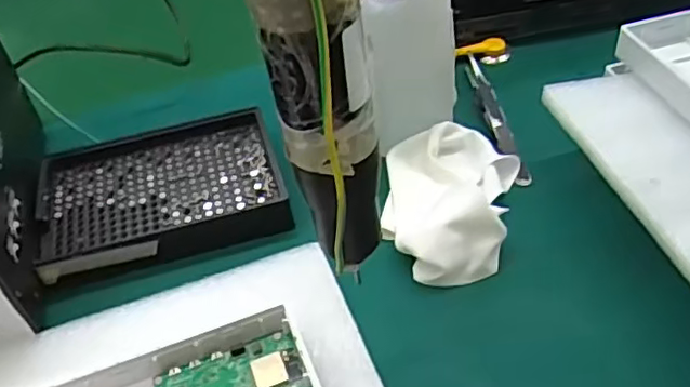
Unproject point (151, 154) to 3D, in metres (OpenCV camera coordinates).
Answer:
(-0.120, -0.025, 0.419)

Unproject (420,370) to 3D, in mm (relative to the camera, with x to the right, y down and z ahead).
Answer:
(34, 81, 309)

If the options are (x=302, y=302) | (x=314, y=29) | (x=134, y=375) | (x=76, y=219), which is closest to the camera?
(x=314, y=29)

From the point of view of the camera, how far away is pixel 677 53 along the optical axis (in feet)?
1.302

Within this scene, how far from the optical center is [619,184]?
1.079 ft

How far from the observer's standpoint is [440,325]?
32.7cm

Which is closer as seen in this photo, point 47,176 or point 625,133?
point 625,133

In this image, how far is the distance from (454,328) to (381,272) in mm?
47

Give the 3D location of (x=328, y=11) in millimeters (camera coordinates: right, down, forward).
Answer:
(-5, -51, 188)

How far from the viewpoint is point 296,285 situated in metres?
0.338

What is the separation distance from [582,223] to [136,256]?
0.783ft

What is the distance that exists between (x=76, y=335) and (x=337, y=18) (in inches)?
8.83

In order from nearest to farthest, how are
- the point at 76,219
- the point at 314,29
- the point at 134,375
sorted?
the point at 314,29 → the point at 134,375 → the point at 76,219

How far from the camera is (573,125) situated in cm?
36.1

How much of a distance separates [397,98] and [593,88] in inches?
4.39

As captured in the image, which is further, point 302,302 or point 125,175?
point 125,175

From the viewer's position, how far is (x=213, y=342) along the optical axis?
304mm

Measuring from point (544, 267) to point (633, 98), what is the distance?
11.3 cm

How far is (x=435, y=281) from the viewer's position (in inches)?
13.47

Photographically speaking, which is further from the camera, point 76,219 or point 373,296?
point 76,219

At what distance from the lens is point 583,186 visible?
0.382 m

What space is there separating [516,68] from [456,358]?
9.57 inches

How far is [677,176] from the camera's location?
1.077ft
